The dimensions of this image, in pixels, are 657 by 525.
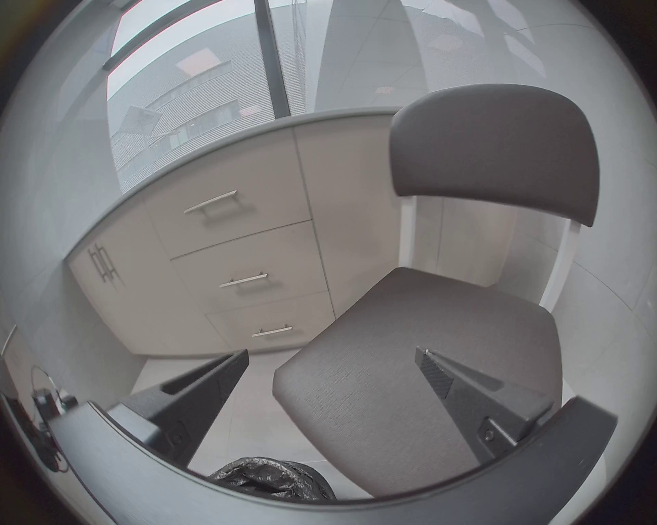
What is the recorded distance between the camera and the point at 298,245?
18.14 inches

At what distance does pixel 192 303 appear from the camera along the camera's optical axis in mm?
508

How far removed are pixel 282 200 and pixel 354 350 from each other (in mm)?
349

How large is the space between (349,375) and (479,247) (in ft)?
2.17

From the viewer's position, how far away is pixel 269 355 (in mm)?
740

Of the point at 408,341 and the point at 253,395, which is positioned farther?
the point at 253,395

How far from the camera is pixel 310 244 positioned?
18.21 inches

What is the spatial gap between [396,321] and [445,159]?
0.29 metres

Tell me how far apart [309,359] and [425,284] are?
257 millimetres

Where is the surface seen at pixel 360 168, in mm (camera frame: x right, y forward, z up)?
(75, 384, 221)

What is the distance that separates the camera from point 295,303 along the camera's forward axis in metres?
0.56

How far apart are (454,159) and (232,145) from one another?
1.455ft

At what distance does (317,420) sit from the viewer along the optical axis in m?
0.15

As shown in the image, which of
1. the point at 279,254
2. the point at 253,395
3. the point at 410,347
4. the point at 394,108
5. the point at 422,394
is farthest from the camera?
the point at 253,395

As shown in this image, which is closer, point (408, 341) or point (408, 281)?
point (408, 341)

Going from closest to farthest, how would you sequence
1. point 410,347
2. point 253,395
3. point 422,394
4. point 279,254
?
point 422,394, point 410,347, point 279,254, point 253,395

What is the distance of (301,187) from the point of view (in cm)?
39.0

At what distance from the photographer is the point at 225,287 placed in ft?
1.62

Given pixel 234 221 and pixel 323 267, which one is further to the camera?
pixel 323 267

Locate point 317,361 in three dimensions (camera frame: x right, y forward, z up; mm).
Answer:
(-15, 225, -137)

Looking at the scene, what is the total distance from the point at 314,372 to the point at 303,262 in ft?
1.04

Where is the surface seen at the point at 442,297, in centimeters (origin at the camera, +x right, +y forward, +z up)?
(20.5, 28.2, -6.4)

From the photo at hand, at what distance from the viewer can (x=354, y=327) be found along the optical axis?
270mm
